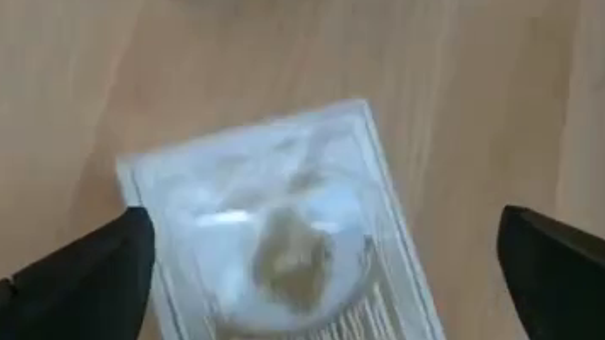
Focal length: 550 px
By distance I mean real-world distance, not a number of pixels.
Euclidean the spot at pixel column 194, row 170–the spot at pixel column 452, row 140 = 3 inches
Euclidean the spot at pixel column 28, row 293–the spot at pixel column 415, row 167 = 5 inches
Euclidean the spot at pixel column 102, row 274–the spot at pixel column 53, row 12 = 4 inches
